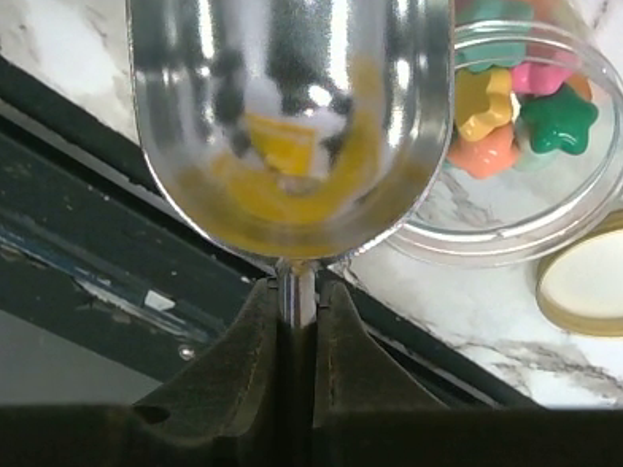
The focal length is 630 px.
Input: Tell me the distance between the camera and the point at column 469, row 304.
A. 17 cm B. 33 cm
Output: B. 33 cm
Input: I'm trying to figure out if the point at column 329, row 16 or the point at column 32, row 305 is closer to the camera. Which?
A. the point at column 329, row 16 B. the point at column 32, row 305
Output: A. the point at column 329, row 16
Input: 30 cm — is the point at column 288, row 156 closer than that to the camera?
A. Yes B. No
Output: A. Yes
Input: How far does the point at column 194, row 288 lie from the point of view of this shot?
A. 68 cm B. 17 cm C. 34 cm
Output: C. 34 cm
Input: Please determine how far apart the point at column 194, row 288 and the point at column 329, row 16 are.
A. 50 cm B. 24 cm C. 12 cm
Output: B. 24 cm
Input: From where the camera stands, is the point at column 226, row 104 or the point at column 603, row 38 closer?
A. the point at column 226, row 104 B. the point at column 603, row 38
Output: A. the point at column 226, row 104
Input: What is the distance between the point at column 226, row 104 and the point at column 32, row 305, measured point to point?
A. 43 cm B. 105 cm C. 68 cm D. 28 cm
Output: D. 28 cm
